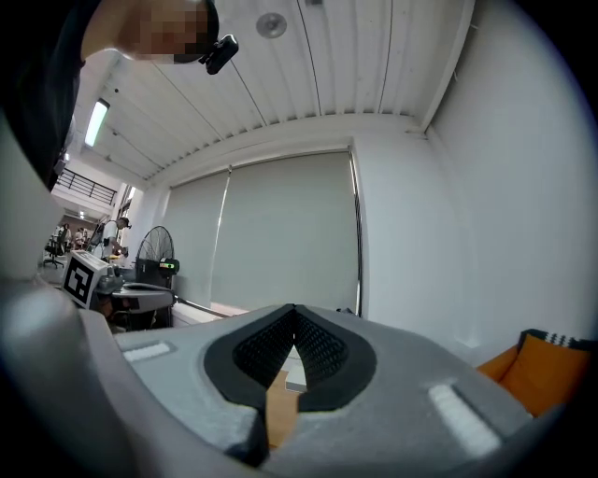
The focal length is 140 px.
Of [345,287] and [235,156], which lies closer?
[345,287]

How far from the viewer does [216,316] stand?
4.633 ft

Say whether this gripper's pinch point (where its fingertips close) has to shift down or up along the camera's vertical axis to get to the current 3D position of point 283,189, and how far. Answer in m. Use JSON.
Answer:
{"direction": "up", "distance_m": 0.604}

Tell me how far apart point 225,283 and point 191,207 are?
4.368 feet

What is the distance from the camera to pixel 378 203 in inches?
42.85

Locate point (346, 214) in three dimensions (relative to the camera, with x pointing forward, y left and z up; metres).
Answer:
(1.323, -0.465, 0.246)

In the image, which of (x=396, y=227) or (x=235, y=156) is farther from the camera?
(x=235, y=156)

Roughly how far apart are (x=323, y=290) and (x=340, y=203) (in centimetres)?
86.8

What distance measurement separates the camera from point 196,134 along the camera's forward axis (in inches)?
57.82

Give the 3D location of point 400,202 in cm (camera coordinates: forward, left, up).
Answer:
(104.3, -88.2, 32.4)

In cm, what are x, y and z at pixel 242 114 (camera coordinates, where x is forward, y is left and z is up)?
(130.4, 68.1, 152.2)

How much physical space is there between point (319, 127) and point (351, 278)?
65.59 inches

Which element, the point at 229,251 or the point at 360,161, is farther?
the point at 229,251

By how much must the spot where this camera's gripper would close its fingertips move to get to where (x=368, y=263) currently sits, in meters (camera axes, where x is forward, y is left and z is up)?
(0.939, -0.565, -0.141)

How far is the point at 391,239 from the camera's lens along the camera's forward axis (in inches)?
40.09

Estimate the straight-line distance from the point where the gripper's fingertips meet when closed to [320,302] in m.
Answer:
1.26

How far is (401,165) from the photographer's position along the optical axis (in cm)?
108.4

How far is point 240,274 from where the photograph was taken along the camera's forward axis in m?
1.44

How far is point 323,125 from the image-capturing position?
4.399 feet

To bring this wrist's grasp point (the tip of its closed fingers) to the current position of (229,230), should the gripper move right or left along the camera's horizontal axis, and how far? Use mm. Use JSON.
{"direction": "left", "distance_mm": 813}

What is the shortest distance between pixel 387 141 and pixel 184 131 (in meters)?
2.59

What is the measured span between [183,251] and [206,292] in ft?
2.42

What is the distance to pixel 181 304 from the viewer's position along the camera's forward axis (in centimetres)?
154.2

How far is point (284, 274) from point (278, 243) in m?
0.31

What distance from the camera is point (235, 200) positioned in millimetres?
1628
